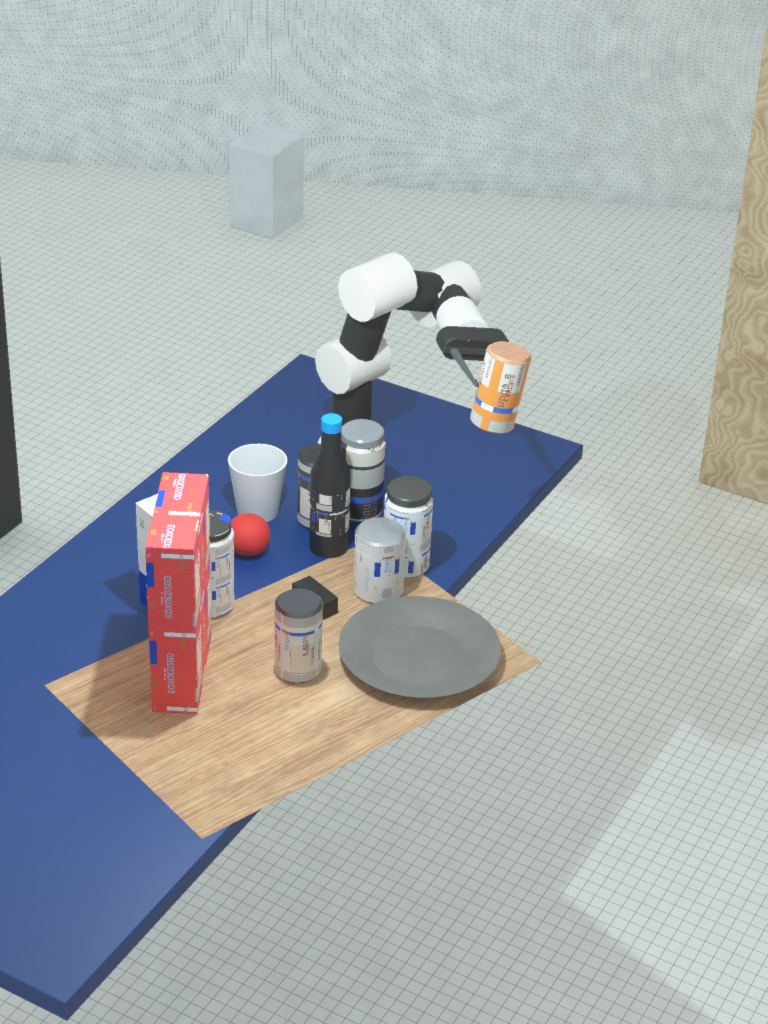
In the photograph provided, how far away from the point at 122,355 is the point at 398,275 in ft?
7.378

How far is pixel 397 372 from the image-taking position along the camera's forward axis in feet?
16.801

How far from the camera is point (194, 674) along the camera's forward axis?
105.46 inches

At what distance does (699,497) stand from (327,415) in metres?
1.955

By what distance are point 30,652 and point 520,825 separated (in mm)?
1273

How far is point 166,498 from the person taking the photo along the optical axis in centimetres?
265.3

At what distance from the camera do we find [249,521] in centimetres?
299.4

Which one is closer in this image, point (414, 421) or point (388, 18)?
point (414, 421)

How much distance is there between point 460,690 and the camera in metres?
2.747

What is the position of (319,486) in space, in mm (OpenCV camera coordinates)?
(-96, -38, 2957)

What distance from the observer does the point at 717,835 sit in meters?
3.758

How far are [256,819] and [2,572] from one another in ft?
3.152

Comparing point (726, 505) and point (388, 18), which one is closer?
point (726, 505)

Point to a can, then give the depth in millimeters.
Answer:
[500,387], 2872 millimeters

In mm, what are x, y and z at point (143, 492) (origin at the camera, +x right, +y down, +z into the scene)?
(-381, -31, 3156)

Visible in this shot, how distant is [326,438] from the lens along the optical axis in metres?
2.924

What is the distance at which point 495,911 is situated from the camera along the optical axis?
11.737ft

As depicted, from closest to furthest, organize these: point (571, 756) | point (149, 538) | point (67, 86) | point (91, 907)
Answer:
point (91, 907), point (149, 538), point (571, 756), point (67, 86)
